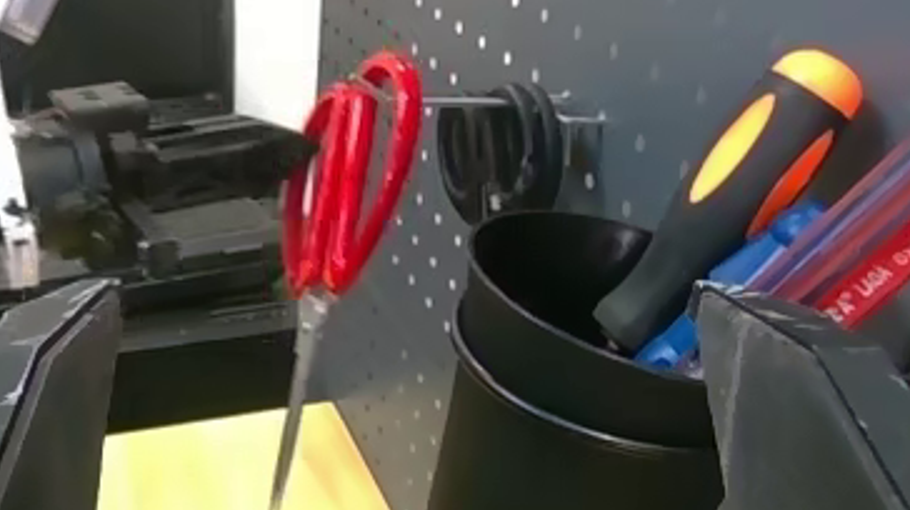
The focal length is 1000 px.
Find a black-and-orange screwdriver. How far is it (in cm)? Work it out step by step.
Pixel: (761, 161)
Edges: (691, 176), (761, 228)
Span in the image = sqrt((761 - 691)^2 + (228 - 176)^2) = 87 px
True span: about 2.1 cm
Depth = focal length * true span / span in the image = 1000 * 2.1 / 87 = 24.1 cm
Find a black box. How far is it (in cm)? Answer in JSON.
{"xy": [138, 21], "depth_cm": 145.9}
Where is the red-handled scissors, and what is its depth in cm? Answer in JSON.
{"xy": [328, 246], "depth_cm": 35.2}
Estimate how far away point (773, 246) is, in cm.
23.4
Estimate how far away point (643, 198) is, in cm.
33.7
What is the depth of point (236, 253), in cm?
102.0
